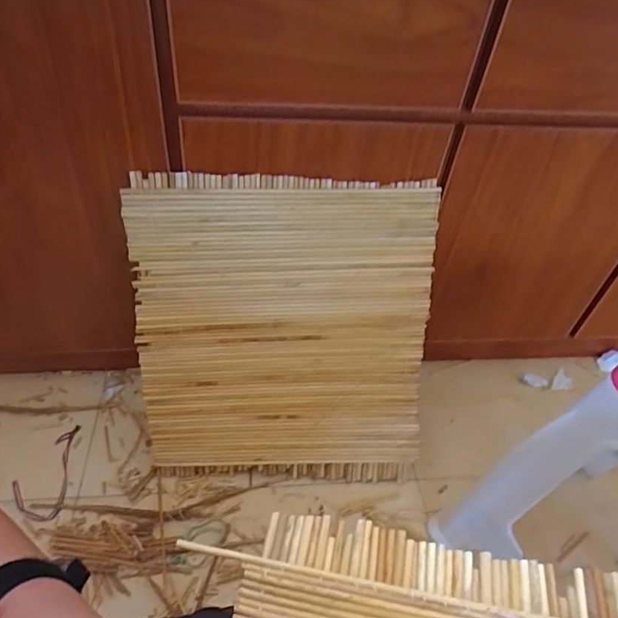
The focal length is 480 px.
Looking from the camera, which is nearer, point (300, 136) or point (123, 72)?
point (123, 72)

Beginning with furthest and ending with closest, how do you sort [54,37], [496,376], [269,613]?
[496,376] > [54,37] > [269,613]

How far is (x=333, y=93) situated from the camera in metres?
0.627

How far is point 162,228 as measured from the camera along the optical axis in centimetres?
65.2

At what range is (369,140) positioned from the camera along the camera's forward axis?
0.673m

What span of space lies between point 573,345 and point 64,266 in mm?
1015

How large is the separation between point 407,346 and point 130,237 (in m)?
0.453

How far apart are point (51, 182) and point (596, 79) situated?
73.9 centimetres

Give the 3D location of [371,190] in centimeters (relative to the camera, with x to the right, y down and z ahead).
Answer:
(9.1, -17.5, 70.8)

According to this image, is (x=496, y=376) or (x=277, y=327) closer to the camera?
(x=277, y=327)

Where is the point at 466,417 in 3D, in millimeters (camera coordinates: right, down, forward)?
(316, 218, 975)

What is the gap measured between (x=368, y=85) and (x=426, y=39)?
0.084m

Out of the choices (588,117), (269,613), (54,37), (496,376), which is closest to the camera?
(269,613)

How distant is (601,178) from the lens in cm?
76.8

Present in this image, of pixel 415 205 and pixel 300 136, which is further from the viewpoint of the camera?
pixel 415 205

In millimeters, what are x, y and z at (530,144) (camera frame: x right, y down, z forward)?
(323, -241, 715)

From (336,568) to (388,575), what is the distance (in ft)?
0.117

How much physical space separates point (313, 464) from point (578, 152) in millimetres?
644

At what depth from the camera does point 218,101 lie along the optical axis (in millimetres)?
598

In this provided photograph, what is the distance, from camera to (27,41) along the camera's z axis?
0.509 m

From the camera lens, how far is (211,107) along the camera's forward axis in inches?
23.66

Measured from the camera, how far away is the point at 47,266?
0.741 meters

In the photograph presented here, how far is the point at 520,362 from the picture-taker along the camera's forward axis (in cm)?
107.2
